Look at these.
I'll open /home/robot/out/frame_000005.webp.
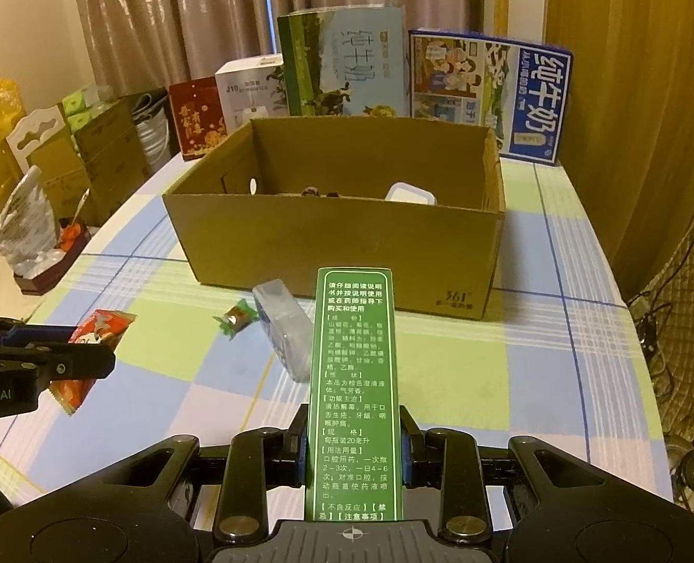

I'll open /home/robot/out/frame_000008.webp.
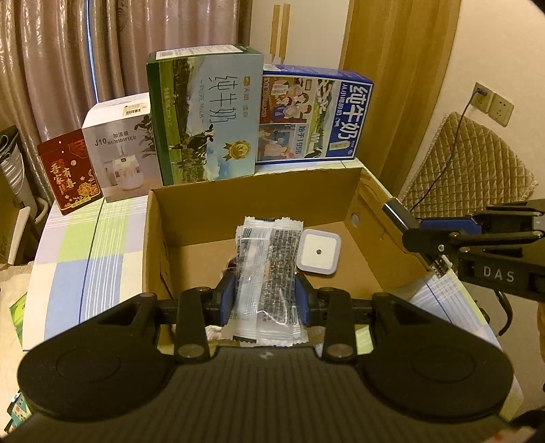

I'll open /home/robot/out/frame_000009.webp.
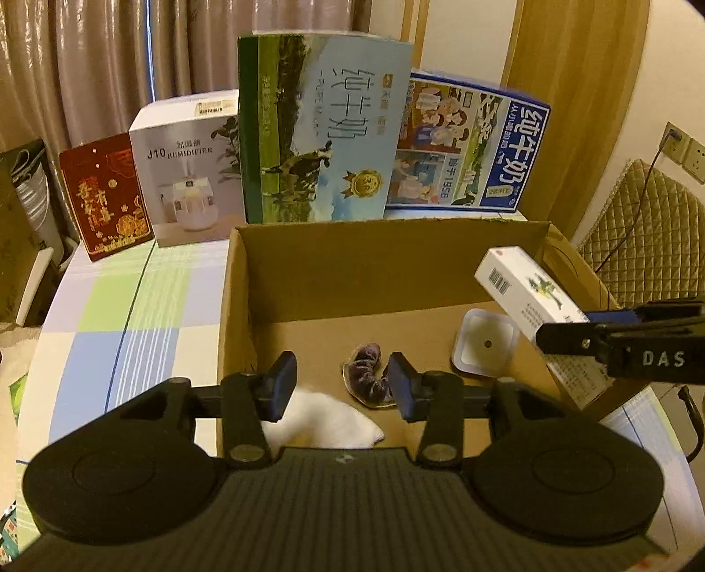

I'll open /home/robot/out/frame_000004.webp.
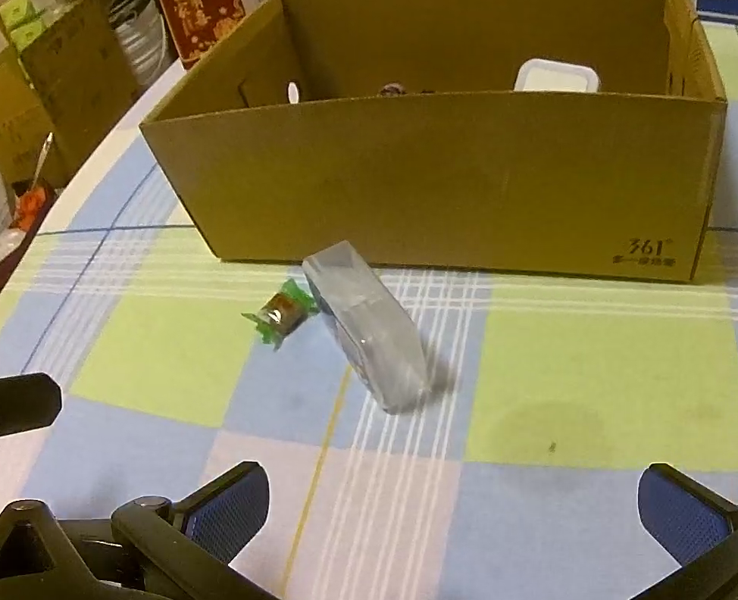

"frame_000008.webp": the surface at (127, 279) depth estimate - 36cm.
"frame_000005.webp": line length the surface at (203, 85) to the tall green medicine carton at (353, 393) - 74cm.
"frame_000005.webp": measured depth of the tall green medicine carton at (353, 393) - 12cm.
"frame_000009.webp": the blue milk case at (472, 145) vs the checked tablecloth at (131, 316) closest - The checked tablecloth.
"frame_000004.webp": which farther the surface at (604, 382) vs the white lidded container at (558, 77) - The white lidded container at (558, 77).
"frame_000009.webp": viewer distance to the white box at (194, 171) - 36cm.
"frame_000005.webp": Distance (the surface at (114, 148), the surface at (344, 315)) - 148cm.
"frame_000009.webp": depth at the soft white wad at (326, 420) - 25cm.
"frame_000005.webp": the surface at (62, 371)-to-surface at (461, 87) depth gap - 45cm.
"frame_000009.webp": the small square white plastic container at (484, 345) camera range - 31cm.
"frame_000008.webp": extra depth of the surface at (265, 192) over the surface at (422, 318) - 31cm.
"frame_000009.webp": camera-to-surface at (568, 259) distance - 30cm.
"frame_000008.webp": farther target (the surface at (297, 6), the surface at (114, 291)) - The surface at (297, 6).
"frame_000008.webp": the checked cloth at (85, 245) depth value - 39cm.
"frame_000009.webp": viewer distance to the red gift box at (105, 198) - 34cm.
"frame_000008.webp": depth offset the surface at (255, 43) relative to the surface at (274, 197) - 65cm.
